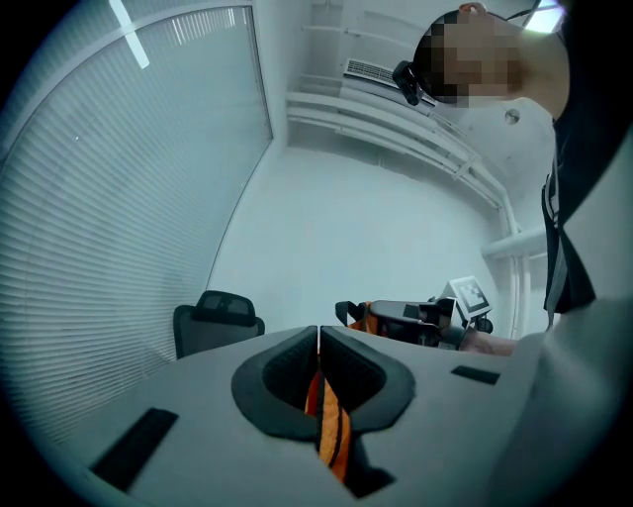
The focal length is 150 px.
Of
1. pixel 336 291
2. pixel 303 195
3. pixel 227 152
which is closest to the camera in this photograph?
pixel 227 152

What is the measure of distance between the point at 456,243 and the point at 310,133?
2204mm

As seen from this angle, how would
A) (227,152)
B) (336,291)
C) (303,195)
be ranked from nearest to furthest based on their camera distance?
(227,152)
(336,291)
(303,195)

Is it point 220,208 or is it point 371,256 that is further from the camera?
point 371,256

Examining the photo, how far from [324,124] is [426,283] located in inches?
73.08

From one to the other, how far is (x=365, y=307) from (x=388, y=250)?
114.5 centimetres

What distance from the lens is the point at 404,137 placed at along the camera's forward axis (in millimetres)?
1167

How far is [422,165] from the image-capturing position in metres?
1.614

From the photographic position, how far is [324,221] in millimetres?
1256

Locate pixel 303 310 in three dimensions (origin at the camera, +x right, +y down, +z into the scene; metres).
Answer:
(-0.102, 0.423, 1.034)

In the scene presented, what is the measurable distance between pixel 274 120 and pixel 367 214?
1.214 meters

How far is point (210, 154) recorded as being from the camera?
60.1cm

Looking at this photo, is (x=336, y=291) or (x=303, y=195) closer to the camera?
(x=336, y=291)

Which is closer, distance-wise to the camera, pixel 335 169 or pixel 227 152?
pixel 227 152

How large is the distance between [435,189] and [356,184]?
1106 millimetres

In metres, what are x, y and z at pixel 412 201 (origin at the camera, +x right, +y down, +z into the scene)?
(1.038, -0.549, 1.415)

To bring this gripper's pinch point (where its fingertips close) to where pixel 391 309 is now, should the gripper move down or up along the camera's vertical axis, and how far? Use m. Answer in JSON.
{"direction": "down", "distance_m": 0.033}

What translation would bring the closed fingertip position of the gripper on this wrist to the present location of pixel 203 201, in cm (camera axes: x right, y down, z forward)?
(-62.4, -32.7, 56.1)

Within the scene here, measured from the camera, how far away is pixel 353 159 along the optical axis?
1.511m

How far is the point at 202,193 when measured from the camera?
64.6 cm

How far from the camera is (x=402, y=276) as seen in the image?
117.7 centimetres

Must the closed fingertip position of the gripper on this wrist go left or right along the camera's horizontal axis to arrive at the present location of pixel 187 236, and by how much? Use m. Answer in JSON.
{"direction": "left", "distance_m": 0.670}

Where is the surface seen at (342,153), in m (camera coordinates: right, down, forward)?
(0.293, -1.130, 1.527)

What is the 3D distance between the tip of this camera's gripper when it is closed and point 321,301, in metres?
1.004

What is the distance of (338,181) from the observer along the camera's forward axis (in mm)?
1397

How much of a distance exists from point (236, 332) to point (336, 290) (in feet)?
2.391

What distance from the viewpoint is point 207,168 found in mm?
619
